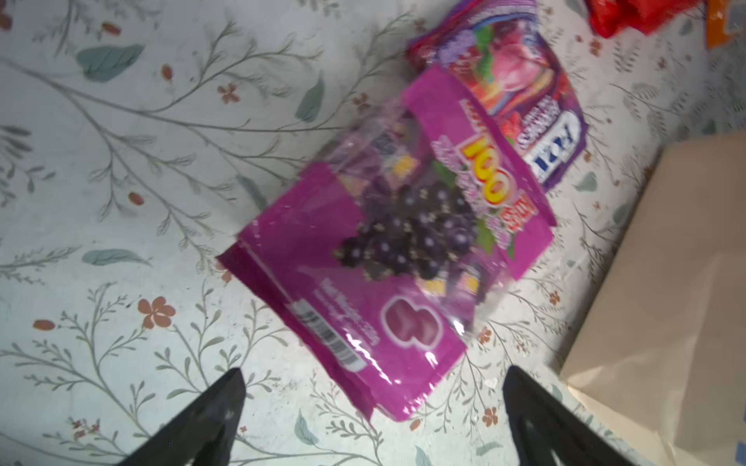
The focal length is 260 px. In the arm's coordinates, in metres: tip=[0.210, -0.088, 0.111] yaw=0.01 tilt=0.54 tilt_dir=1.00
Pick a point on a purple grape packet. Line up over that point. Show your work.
Purple grape packet: pixel (387, 258)
Where the gripper would land: (347, 342)
Gap right in the image ≈ 0.022 m
Gap up in the image ≈ 0.038 m
Image right, in the arm's axes = (cos(yaw), sin(yaw)) = (cos(0.01), sin(0.01)) = (1.000, 0.010)
Image up, in the arm's axes = (-sin(yaw), cos(yaw)) = (-0.010, 1.000)
Move = gap right × image right + gap up × image up = 0.022 × (1.000, 0.010) + 0.038 × (-0.010, 1.000) = (0.022, 0.038) m
Goal = tip + move = (0.210, -0.088) + (0.022, 0.038) = (0.232, -0.050) m
Distance to move = √(0.022² + 0.038²) = 0.044 m
Lined up to begin with (within 0.02 m)? 0.044 ≥ 0.02, so no
